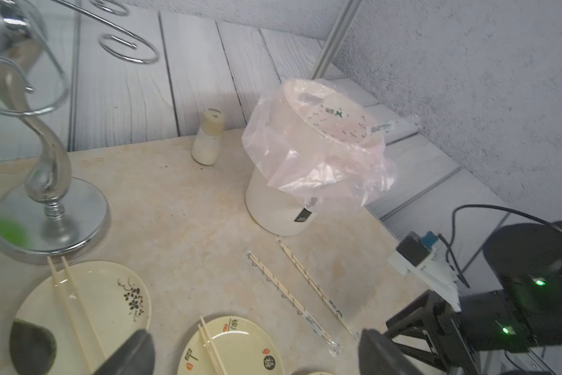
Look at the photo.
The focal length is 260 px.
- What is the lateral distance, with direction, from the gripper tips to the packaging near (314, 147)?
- 9.6 cm right, roughly.
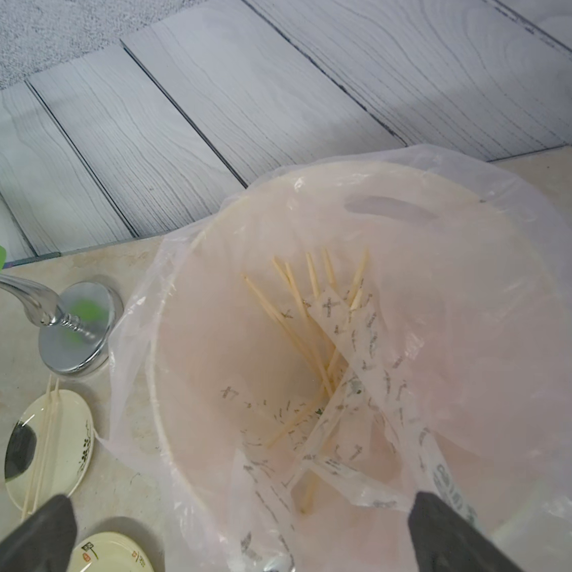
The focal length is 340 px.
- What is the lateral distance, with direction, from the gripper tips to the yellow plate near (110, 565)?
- 16.1 cm left, roughly.
